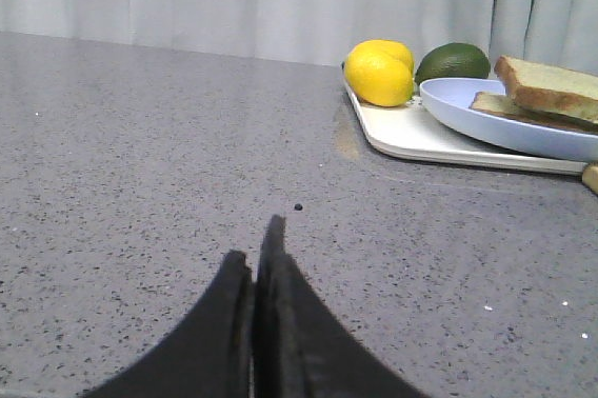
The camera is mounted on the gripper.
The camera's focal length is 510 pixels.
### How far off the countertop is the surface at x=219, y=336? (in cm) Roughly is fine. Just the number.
10

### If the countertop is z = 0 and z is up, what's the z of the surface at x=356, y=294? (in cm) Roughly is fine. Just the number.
0

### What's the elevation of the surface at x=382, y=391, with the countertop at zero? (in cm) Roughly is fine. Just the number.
11

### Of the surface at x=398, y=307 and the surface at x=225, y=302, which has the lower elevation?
surface at x=398, y=307

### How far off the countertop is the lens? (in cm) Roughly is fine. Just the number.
16

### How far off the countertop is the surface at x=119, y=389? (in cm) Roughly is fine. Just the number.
11

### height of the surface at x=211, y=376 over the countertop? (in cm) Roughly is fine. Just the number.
10

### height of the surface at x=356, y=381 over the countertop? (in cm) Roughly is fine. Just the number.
10

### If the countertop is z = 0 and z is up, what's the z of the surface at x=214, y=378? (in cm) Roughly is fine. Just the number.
10

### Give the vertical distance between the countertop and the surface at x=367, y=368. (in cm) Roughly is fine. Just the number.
10

